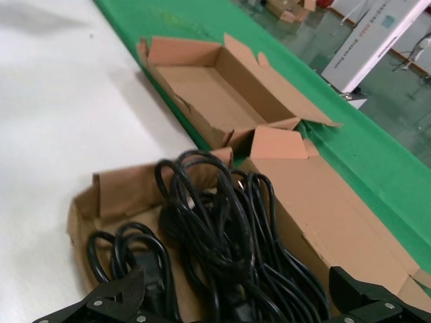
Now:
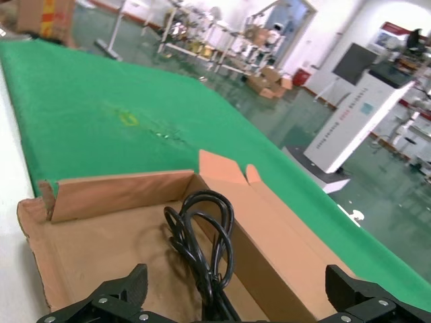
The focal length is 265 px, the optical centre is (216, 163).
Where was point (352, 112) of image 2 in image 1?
[373, 26]
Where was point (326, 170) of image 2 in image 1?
[343, 90]
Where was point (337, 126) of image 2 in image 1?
[355, 43]
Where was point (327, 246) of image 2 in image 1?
[315, 105]
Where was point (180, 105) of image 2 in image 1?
[205, 12]
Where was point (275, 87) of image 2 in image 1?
[297, 10]
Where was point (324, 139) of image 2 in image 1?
[342, 58]
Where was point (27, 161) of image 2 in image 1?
[122, 38]
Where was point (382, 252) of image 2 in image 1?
[359, 114]
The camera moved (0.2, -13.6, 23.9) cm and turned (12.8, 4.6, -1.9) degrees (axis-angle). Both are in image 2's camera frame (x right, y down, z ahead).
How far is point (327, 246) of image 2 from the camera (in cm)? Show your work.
Same point in image 1: (315, 105)
Lens distortion: small
With the camera's turn undone = (315, 105) rotated by (-12.8, -4.6, 1.9) degrees = (290, 169)
Disparity in y = 169 - 246 = -77 px
Pixels from centre = 169 - 163 = 6 px
Depth = (focal length · move down - pixels from centre · move ahead) / disparity = (265 · (-13.6) - 6 · 23.9) / (-77) = (-3604 - 143.4) / (-77) = -3747.4 / (-77) = 48.7 cm
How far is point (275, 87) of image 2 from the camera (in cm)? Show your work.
Same point in image 1: (297, 10)
Lens distortion: small
With the camera's turn undone = (297, 10) rotated by (-12.8, -4.6, 1.9) degrees = (271, 85)
Disparity in x = 271 - 275 = -4 px, too small to triangulate
Depth by eye ≈ 492.0 cm
